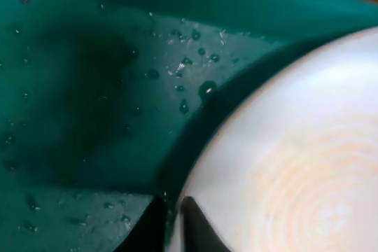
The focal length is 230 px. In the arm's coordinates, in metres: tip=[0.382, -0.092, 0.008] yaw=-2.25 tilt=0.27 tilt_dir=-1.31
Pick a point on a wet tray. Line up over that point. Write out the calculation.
Wet tray: pixel (54, 105)
Spot straight below the gripper: (167, 193)
Error right in the image ≈ -0.046 m
Error up in the image ≈ 0.043 m
Image right, in the arm's axes = (cos(yaw), sin(yaw)) = (cos(-2.25), sin(-2.25)) = (-0.628, -0.778)
Image up, in the arm's axes = (-sin(yaw), cos(yaw)) = (0.778, -0.628)
Move = error right × image right + error up × image up = -0.046 × (-0.628, -0.778) + 0.043 × (0.778, -0.628) = (0.062, 0.009) m
Goal = tip + move = (0.382, -0.092) + (0.062, 0.009) = (0.444, -0.083) m
Distance to move = √(0.062² + 0.009²) = 0.063 m
Lined up to begin with (within 0.02 m)? 0.063 ≥ 0.02, so no
